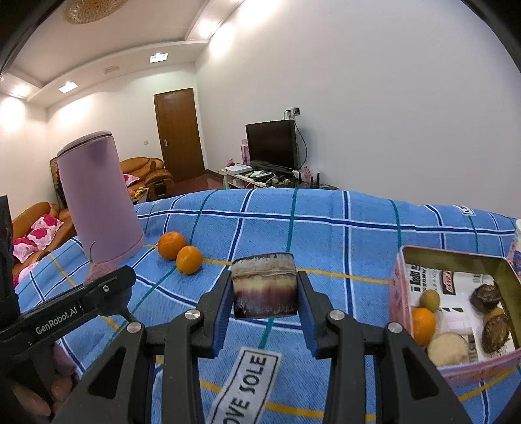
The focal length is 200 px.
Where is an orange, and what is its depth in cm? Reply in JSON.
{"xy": [189, 261], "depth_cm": 25.0}
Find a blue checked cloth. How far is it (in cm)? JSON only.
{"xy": [353, 234], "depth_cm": 25.1}
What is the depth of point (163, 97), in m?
3.249
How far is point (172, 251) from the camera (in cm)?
28.1
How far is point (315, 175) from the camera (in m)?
1.529
